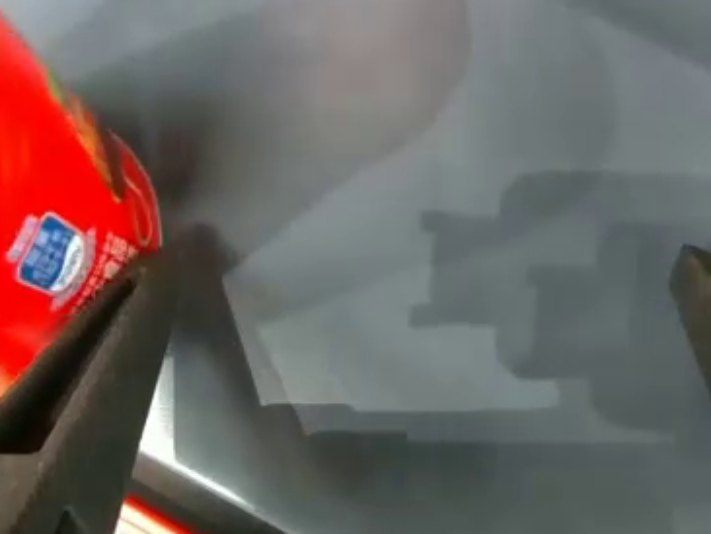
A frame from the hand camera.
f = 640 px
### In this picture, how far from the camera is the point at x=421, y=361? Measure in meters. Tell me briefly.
The z-distance from the camera to the point at x=421, y=361 is 0.135 meters.

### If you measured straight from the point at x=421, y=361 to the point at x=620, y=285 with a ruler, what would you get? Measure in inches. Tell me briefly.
The point at x=421, y=361 and the point at x=620, y=285 sit about 1.9 inches from each other.

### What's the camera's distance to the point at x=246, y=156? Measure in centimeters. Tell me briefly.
The range from the camera to the point at x=246, y=156 is 14.8 centimeters.

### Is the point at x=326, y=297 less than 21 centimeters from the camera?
yes

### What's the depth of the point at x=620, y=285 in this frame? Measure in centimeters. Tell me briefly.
The point at x=620, y=285 sits 14.1 centimeters from the camera.

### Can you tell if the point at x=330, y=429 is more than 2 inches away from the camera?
yes

